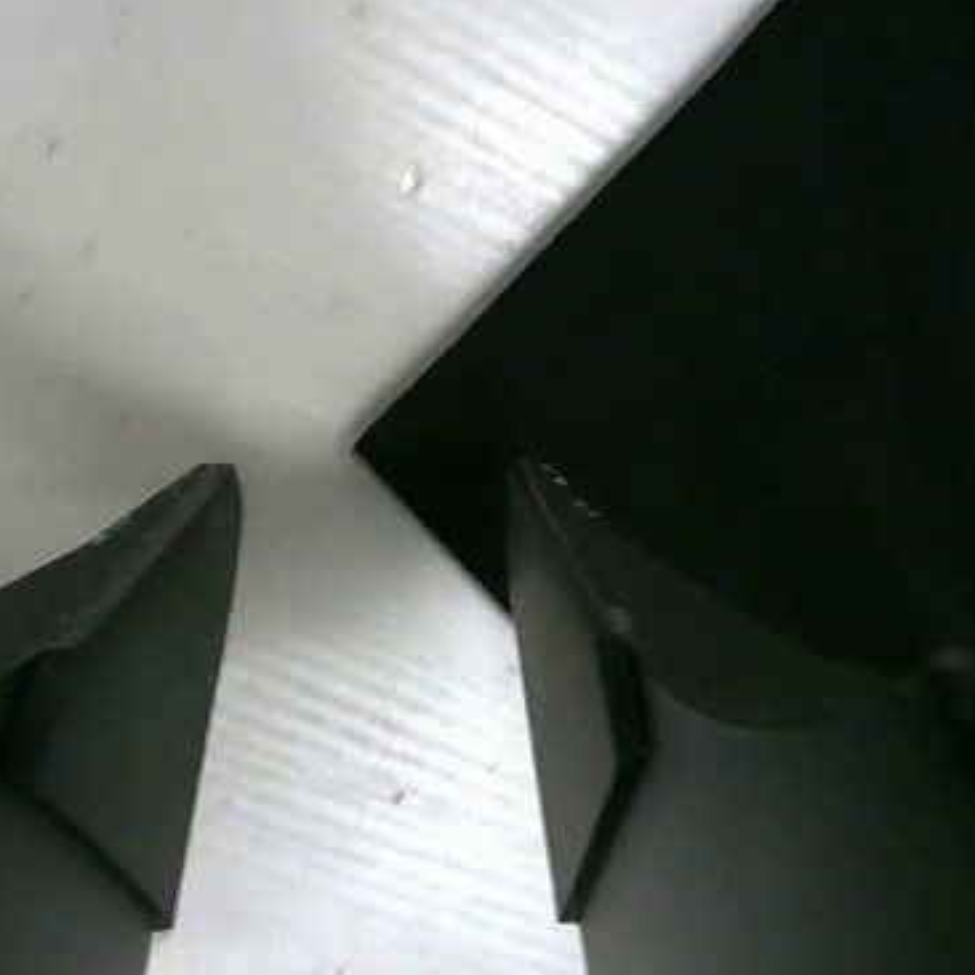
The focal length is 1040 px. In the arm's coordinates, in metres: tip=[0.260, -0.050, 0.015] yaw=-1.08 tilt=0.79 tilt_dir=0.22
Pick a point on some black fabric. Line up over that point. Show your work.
Black fabric: pixel (901, 344)
Going straight down, the gripper lands at: (351, 473)
Offset right in the picture: about 0.094 m
Offset up in the picture: about 0.017 m
Picture right, in the arm's axes = (cos(yaw), sin(yaw)) = (cos(-1.08), sin(-1.08)) = (0.471, -0.882)
Picture up, in the arm's axes = (-sin(yaw), cos(yaw)) = (0.882, 0.471)
Move = offset right * picture right + offset up * picture up = 0.094 * (0.471, -0.882) + 0.017 * (0.882, 0.471) = (0.059, -0.075) m
New position = tip + move = (0.260, -0.050) + (0.059, -0.075) = (0.319, -0.125) m
Length of the move = sqrt(0.059^2 + (-0.075)^2) = 0.095 m
Lined up already (within 0.02 m)? 0.095 >= 0.02, so no
